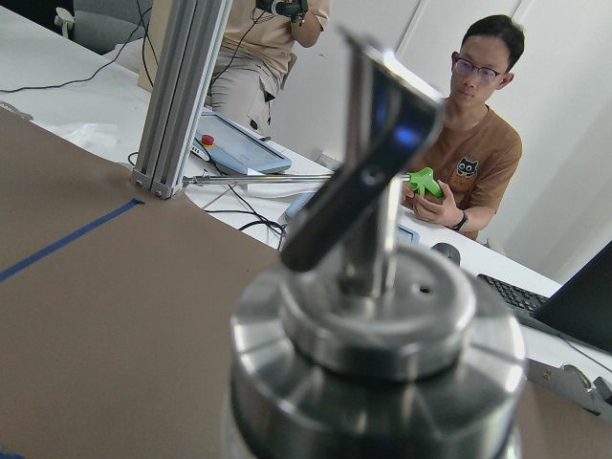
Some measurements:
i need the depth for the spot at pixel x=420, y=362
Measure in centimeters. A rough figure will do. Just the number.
12

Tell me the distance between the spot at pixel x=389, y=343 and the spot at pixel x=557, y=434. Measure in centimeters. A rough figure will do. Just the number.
57

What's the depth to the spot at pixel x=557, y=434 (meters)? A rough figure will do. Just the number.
0.55

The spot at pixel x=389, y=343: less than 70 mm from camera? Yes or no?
No.

